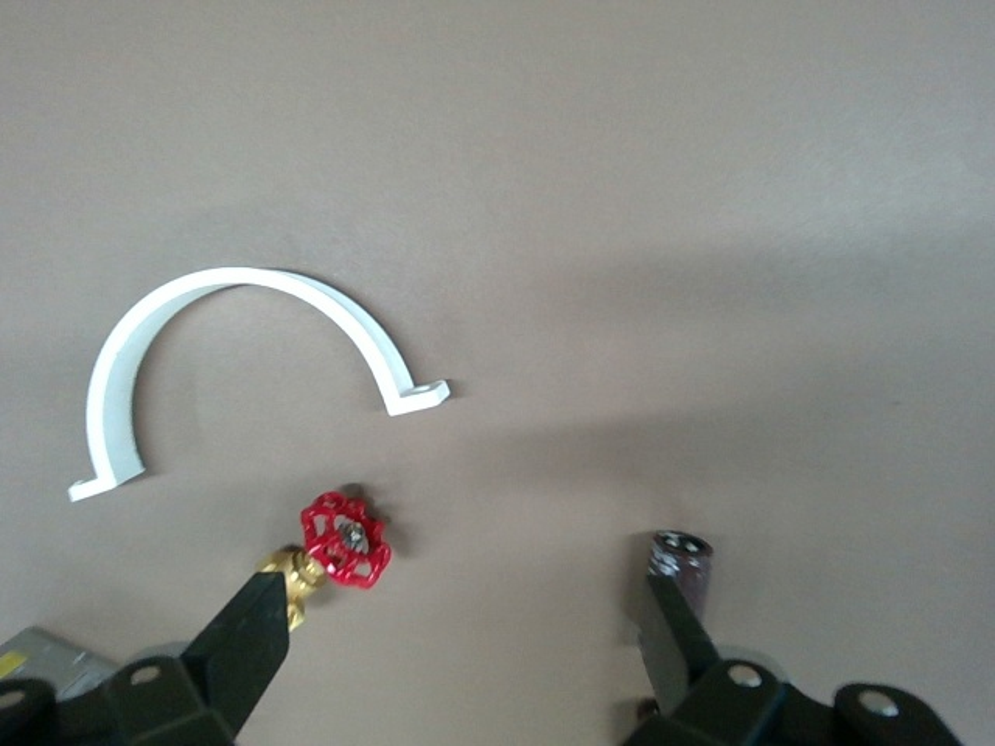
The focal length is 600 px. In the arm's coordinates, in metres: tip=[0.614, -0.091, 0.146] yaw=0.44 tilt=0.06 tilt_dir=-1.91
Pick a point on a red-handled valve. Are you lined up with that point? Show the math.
Red-handled valve: pixel (344, 536)
Spot straight below the gripper: (495, 459)
Gap right in the image ≈ -0.072 m
Gap up in the image ≈ -0.028 m
Image right, in the arm's axes = (cos(yaw), sin(yaw)) = (cos(0.44), sin(0.44)) = (0.905, 0.426)
Image up, in the arm's axes = (-sin(yaw), cos(yaw)) = (-0.426, 0.905)
Move = gap right * image right + gap up * image up = -0.072 * (0.905, 0.426) + (-0.028) * (-0.426, 0.905) = (-0.053, -0.056) m
New position = tip + move = (0.614, -0.091) + (-0.053, -0.056) = (0.561, -0.147) m
Length of the move = sqrt((-0.053)^2 + (-0.056)^2) = 0.077 m
Lined up (within 0.02 m)? 0.077 >= 0.02, so no
